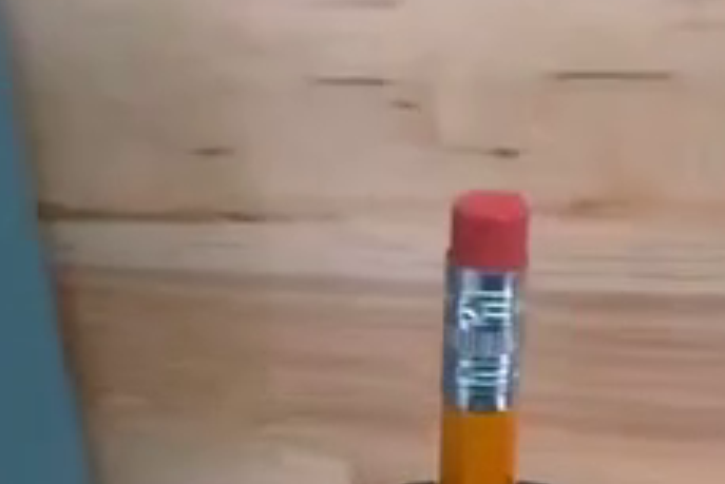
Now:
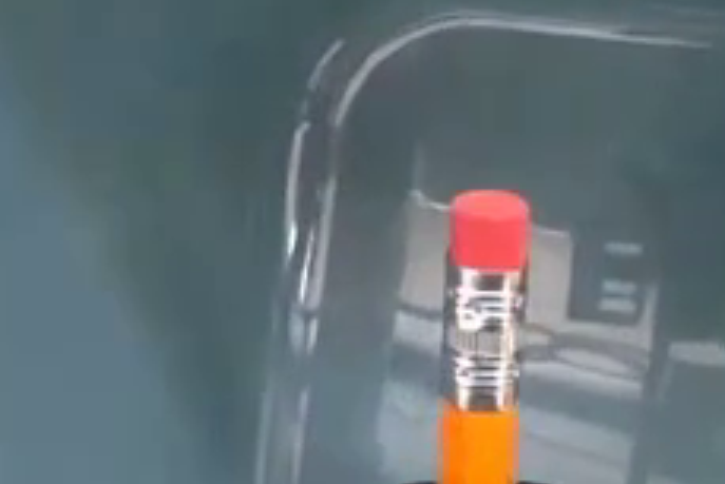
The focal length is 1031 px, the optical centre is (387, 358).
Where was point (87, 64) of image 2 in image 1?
out of view
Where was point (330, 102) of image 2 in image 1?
out of view
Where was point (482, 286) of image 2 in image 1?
moved
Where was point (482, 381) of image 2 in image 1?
moved
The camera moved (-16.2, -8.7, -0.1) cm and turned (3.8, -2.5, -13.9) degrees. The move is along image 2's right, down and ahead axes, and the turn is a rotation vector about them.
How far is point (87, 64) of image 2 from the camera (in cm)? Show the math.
Match in image 1: out of view, so can't triangulate
Depth ≈ 17.4 cm
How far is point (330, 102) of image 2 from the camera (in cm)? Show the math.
Match in image 1: out of view, so can't triangulate
Depth ≈ 23.3 cm
